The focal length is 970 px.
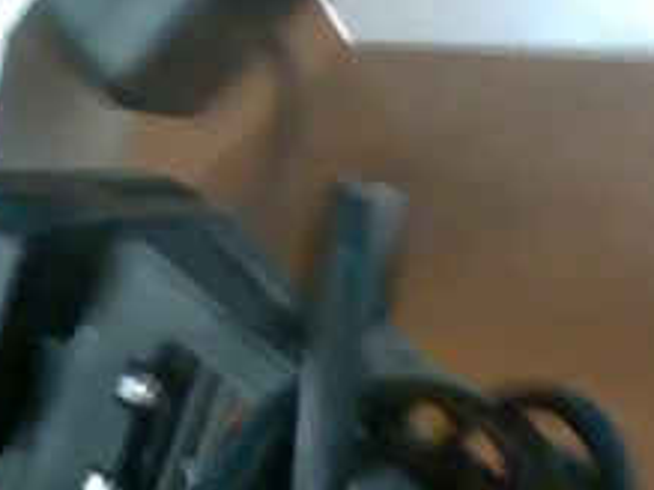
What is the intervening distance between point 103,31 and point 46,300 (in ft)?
0.152

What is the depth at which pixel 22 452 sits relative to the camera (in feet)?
0.551

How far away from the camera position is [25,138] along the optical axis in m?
0.183

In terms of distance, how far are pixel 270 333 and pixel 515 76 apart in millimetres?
759

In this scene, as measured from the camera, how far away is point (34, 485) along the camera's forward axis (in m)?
0.167

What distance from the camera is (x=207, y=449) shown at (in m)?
0.175

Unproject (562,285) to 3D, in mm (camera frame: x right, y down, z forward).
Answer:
(152, 27, 648)

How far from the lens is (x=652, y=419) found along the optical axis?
0.530 meters

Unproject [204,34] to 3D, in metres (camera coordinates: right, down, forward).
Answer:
(-0.022, -0.036, 0.167)

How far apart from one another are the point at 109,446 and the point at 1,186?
0.162ft

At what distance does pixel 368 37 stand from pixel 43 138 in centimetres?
95.7

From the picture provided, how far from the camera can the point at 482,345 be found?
640mm

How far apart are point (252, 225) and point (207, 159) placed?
179 millimetres

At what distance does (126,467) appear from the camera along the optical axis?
171 mm

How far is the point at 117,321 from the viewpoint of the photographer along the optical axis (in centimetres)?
16.4

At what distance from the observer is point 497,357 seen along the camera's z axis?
0.626 m

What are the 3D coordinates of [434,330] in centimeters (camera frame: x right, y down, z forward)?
(7.2, 5.9, 67.8)

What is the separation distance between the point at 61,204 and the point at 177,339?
1.21 inches
